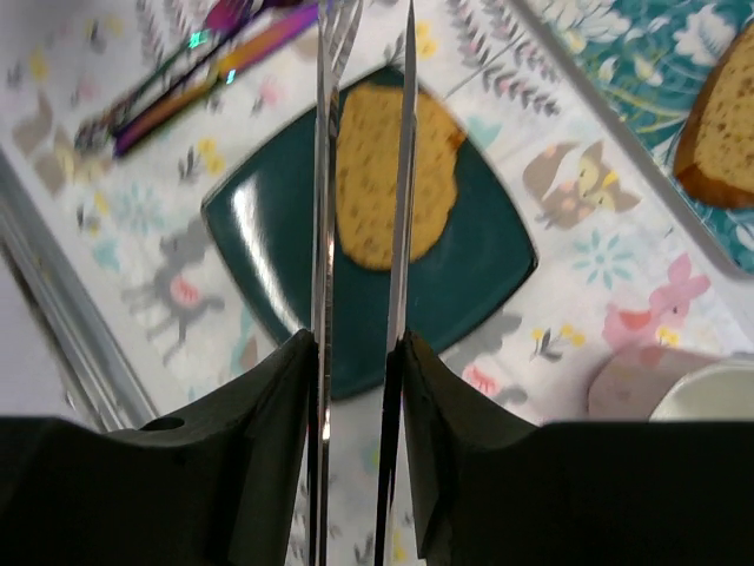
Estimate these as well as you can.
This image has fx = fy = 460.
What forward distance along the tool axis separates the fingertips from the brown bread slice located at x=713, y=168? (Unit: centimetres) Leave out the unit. 14.9
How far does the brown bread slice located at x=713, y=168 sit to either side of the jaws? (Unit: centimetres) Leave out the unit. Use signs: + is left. -20.6
